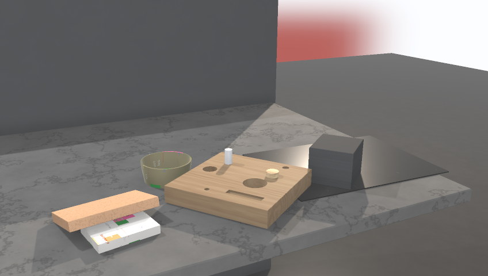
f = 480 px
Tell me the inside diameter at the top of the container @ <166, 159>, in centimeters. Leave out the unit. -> 9
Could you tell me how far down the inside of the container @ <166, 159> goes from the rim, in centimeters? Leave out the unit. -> 4
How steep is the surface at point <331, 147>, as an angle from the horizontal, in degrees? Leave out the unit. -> 1
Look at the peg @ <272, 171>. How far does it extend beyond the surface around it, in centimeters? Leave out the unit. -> 1
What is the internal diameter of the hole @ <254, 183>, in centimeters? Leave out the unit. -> 4
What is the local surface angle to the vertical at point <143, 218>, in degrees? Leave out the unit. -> 90
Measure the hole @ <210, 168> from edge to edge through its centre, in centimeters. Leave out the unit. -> 3
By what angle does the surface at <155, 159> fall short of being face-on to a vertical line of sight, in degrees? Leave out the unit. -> 83
